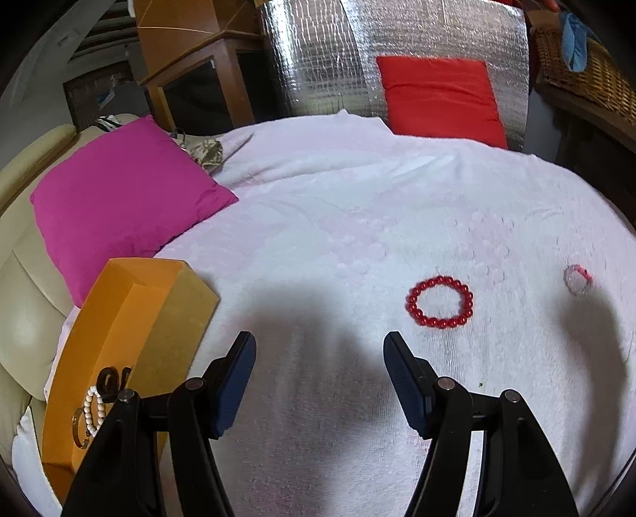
The camera is separated from the towel at (x=318, y=223) by 12.5 inches.
The camera depth at pixel (x=320, y=482) is 4.7 inches.
A straight line from pixel (x=261, y=469) to the towel at (x=318, y=223) would be 11.1 inches long.
The distance between the lens and pixel (x=365, y=187) is 14.5 inches.
Pixel (x=315, y=292) lies at a distance from pixel (x=223, y=387) of about 6.6 inches.
The Euclidean distance from pixel (x=365, y=187) to pixel (x=317, y=101) measures 26.9 inches.
Out of pixel (x=317, y=101) and pixel (x=315, y=292), the one further from the camera is pixel (x=317, y=101).
